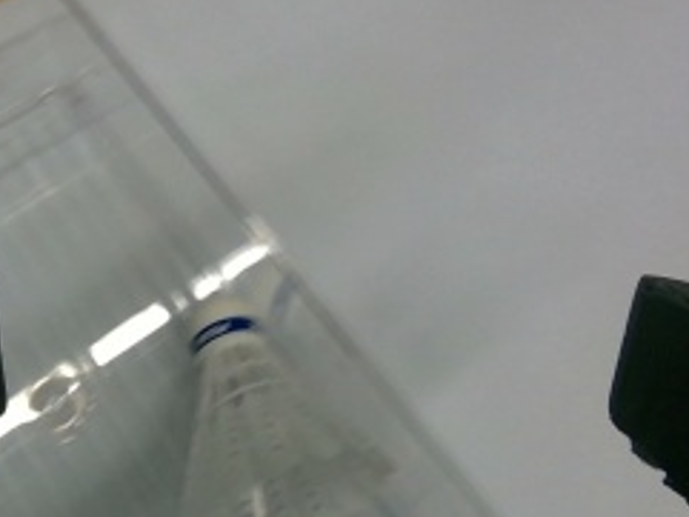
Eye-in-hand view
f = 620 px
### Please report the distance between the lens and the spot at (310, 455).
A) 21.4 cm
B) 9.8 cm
A)

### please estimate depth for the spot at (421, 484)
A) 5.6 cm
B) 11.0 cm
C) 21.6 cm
C)

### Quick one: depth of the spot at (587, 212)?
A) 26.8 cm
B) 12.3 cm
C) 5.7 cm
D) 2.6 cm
A)

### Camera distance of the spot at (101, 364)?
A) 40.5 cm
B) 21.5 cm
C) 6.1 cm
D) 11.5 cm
B)

